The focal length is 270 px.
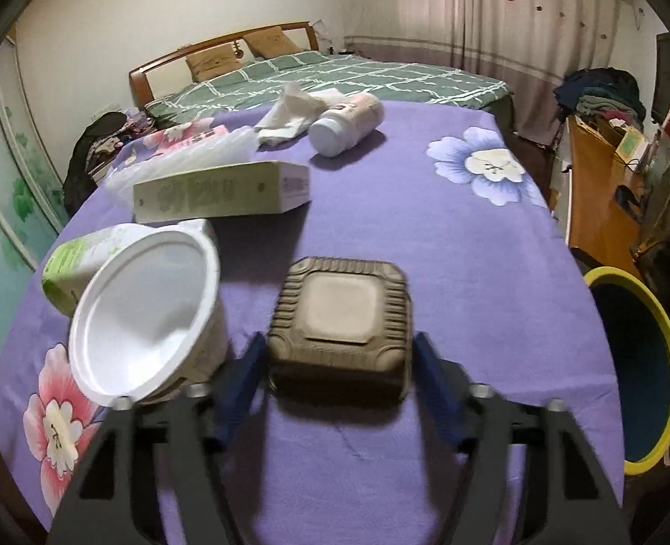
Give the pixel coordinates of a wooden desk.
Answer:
(598, 201)

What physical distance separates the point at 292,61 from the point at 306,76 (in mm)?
657

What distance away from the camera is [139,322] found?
133mm

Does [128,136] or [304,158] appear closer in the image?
[304,158]

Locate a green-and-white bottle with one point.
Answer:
(76, 258)

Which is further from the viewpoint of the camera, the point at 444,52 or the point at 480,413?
the point at 444,52

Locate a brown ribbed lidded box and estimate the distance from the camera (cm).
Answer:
(339, 303), 11.7 cm

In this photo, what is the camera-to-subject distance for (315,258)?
134mm

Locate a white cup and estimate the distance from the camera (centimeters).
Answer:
(142, 307), 13.4 centimeters

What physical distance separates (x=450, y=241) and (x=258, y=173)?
130mm

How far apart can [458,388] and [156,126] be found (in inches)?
88.90

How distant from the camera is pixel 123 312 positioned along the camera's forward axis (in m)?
0.124

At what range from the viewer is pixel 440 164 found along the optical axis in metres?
0.236

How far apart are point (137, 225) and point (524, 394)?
25.1 cm

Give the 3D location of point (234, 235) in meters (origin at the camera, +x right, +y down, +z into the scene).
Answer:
(-0.075, -0.028, 0.193)

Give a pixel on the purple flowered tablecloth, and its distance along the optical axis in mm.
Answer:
(430, 254), 167 mm

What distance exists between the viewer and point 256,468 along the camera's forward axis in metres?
0.096

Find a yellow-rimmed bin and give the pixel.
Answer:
(643, 370)

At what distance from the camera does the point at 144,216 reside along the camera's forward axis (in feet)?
0.515

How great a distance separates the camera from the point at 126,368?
11.5cm

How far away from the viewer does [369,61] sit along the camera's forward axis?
1797 mm

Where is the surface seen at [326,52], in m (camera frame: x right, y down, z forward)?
(-0.110, -2.589, 2.448)
